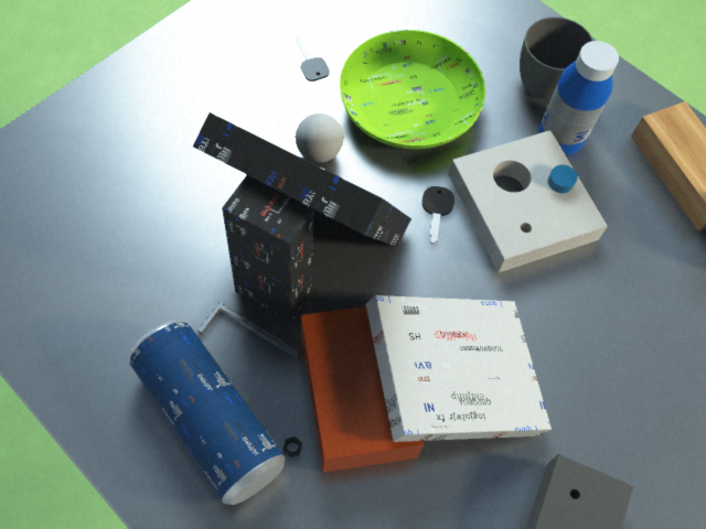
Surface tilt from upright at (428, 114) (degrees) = 90
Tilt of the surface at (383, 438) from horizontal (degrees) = 0
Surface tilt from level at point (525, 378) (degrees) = 23
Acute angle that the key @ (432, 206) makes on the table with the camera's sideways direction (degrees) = 81
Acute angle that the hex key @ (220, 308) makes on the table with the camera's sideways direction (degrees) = 32
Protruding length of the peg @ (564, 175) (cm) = 1.0
